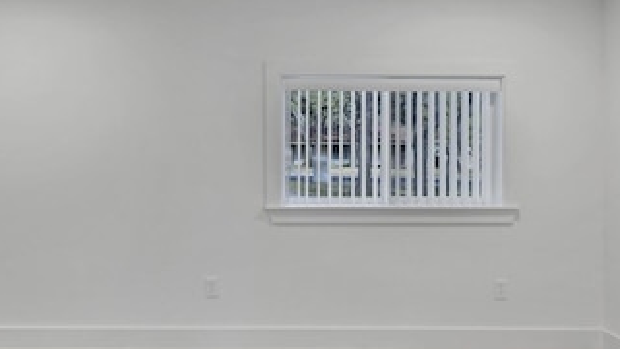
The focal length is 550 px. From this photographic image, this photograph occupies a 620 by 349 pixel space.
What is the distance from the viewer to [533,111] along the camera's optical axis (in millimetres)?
3689

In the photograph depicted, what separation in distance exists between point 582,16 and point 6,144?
385 cm

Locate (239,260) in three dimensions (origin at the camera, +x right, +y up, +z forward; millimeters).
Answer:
(-464, -550, 3594)

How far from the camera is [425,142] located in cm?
367

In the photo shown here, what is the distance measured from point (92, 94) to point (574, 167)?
126 inches

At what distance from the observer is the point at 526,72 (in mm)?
3672

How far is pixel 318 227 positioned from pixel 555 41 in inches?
78.1

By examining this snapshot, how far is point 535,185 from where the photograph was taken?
3.71m

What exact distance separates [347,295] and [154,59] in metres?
1.98

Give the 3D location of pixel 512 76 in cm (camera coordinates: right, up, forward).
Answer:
(132, 65, 366)

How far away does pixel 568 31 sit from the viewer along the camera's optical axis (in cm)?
368

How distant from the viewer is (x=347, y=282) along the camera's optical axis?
144 inches

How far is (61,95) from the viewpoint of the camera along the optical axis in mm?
3458

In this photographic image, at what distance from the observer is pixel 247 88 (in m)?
3.54

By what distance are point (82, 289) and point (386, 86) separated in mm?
2366

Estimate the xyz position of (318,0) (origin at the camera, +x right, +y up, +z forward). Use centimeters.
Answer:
(5, 114, 354)

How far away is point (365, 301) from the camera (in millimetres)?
3659

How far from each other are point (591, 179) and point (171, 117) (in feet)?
9.14
